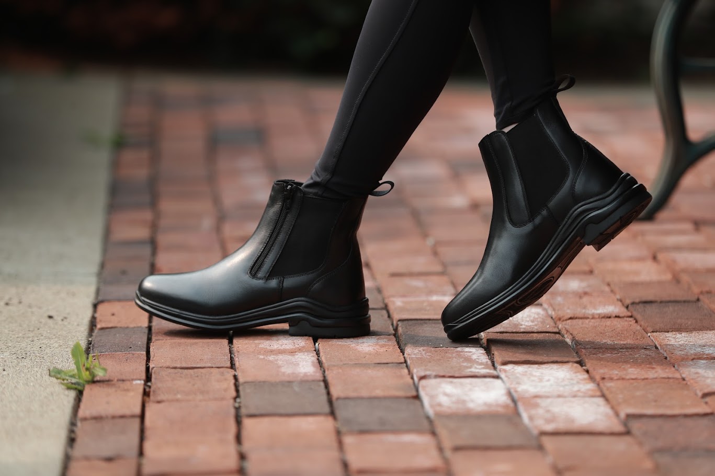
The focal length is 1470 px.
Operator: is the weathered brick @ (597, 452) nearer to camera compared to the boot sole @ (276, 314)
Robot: yep
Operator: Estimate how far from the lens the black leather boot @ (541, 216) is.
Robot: In this image, the depth of the black leather boot @ (541, 216) is roughly 1.65m.
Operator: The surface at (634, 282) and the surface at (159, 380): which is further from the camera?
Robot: Comparing the surface at (159, 380) and the surface at (634, 282), the more distant object is the surface at (634, 282).
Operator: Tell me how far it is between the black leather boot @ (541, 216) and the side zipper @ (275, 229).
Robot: The distance of the black leather boot @ (541, 216) from the side zipper @ (275, 229) is about 0.31m.
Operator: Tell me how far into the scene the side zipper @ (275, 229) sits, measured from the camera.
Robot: The depth of the side zipper @ (275, 229) is 1.71m.
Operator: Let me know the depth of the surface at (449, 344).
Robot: The estimated depth of the surface at (449, 344) from the camera is 1.69m.
